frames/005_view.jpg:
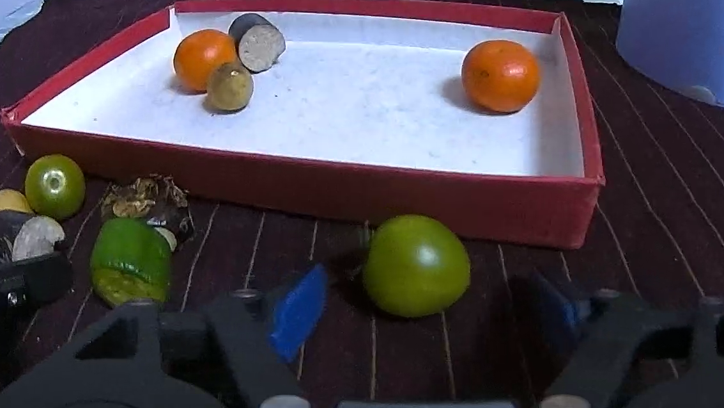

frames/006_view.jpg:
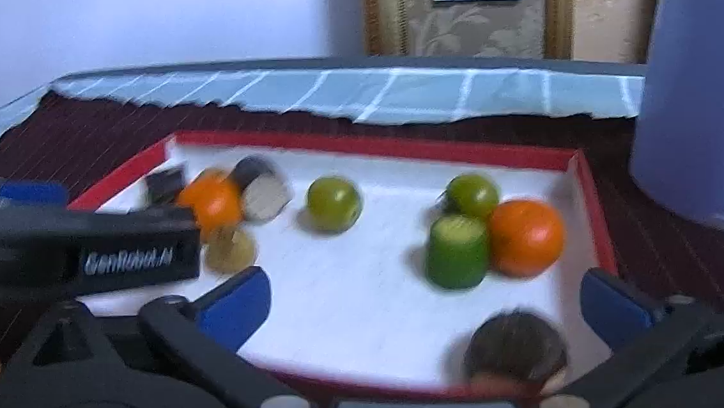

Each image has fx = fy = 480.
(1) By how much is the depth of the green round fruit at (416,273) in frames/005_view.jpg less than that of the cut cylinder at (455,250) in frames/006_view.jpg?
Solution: 0.097 m
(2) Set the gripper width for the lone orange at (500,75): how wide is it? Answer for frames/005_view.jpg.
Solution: 0.043 m
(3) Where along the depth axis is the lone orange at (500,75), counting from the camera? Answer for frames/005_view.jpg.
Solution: 0.244 m
